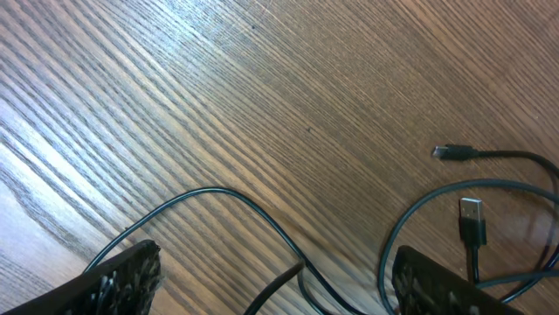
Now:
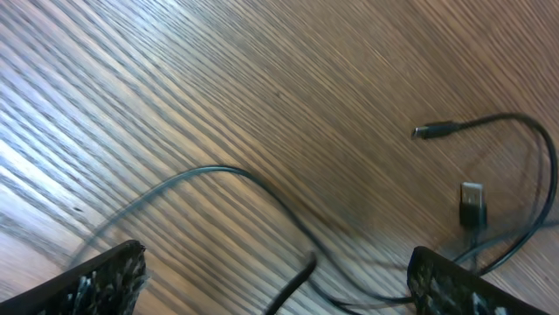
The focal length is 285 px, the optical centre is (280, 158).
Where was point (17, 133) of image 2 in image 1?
[85, 161]
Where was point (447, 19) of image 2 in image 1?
[465, 62]
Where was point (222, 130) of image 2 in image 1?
[258, 161]
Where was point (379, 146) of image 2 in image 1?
[403, 178]
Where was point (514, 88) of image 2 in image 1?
[535, 125]
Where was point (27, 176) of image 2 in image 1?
[89, 198]
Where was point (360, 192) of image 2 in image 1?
[384, 221]
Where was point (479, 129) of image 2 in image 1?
[502, 164]
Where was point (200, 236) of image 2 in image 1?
[234, 258]
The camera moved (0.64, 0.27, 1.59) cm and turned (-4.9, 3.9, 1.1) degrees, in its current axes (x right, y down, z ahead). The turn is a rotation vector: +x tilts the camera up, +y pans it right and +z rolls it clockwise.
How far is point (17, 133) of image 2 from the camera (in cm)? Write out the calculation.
In image 1: (85, 161)
Lens distortion: small
Corrected for the turn = (85, 161) rotated by (4.9, -3.9, -1.1) degrees = (54, 140)
Parallax in x = 54 - 17 = 37 px
Pixels from centre = 54 - 280 = -226 px
Depth = (focal length · move right - pixels from centre · move ahead) / parallax = (285 · 0.64 - (-226) · 1.59) / 37 = (182.4 - (-359.34)) / 37 = 541.74 / 37 = 14.6 cm
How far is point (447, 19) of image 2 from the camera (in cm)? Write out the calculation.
In image 1: (465, 62)
Lens distortion: small
Corrected for the turn = (465, 62) rotated by (4.9, -3.9, -1.1) degrees = (442, 35)
Parallax in y = 35 - 19 = 16 px
Pixels from centre = 35 - 158 = -123 px
Depth = (focal length · move down - pixels from centre · move ahead) / parallax = (285 · 0.27 - (-123) · 1.59) / 16 = (76.95 - (-195.57)) / 16 = 272.52 / 16 = 17.0 cm
